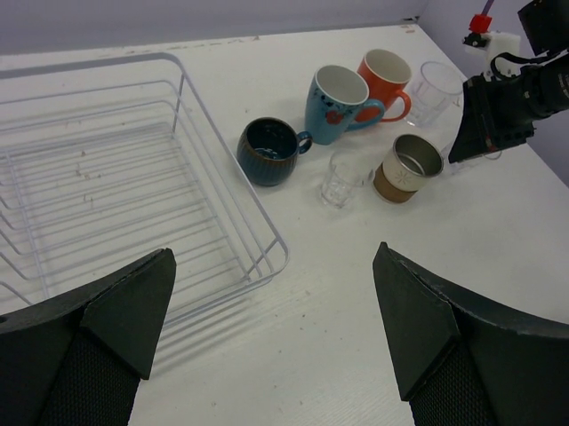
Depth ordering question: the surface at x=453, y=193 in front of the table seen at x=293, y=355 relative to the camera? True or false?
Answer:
False.
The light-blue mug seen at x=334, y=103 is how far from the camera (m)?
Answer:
0.47 m.
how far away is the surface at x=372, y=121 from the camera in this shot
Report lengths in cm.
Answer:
53 cm.
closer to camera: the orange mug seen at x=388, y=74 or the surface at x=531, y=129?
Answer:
The surface at x=531, y=129.
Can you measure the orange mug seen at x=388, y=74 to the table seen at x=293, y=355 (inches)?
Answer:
18 in.
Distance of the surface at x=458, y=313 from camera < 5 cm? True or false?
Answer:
False.
